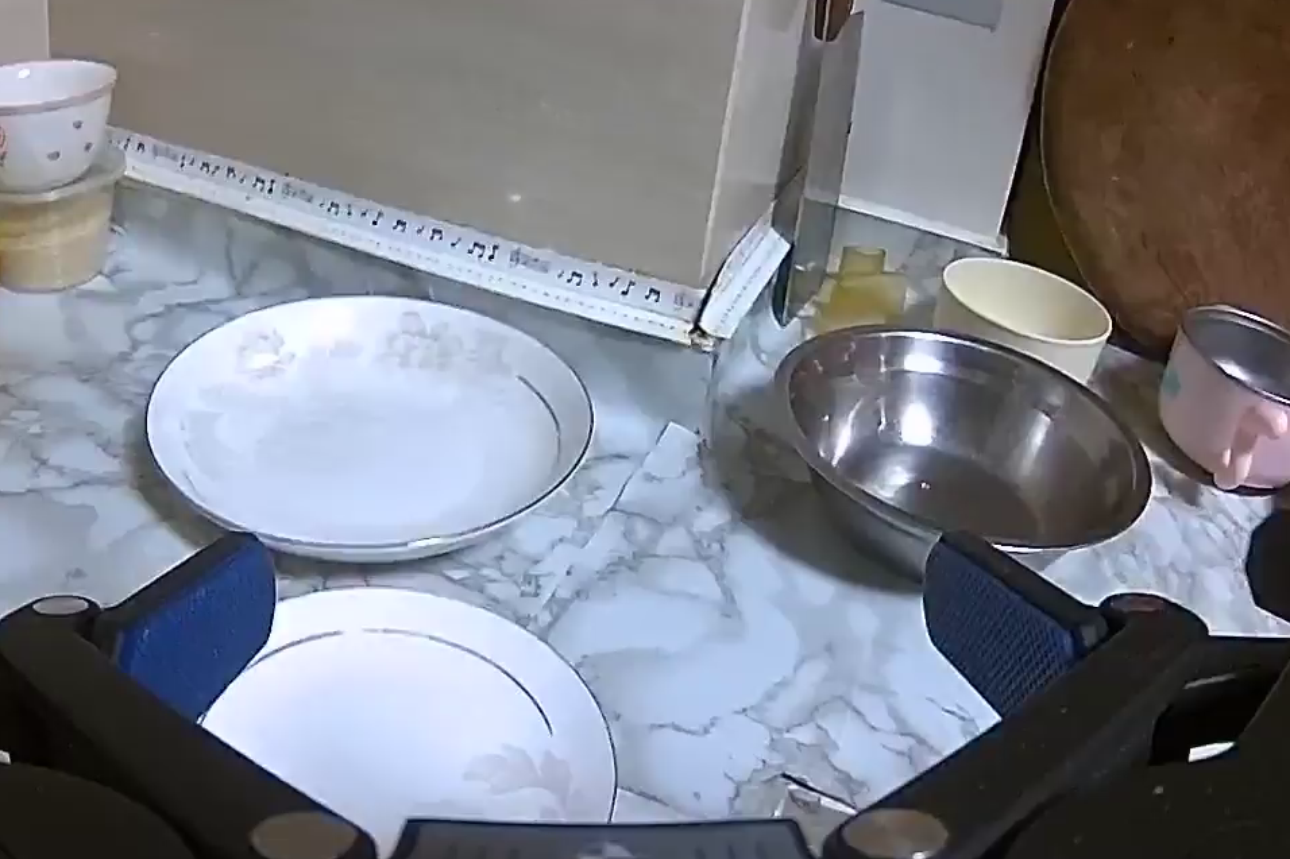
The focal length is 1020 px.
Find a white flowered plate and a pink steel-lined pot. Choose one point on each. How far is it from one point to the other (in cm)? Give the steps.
White flowered plate: at (346, 425), depth ≈ 47.7 cm
Pink steel-lined pot: at (1254, 401), depth ≈ 47.3 cm
Gap across the image ≈ 48.4 cm
Depth gap = 47.7 − 47.3 = 0.4 cm
Total distance = √(gap across the image² + depth gap²) = √(48.4² + 0.4²) = 48.4 cm
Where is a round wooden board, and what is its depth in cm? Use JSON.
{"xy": [1283, 108], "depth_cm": 54.7}
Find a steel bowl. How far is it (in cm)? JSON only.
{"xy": [923, 437], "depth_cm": 52.4}
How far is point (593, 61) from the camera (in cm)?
47.2
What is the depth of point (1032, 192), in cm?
66.2
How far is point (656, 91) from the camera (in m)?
0.47
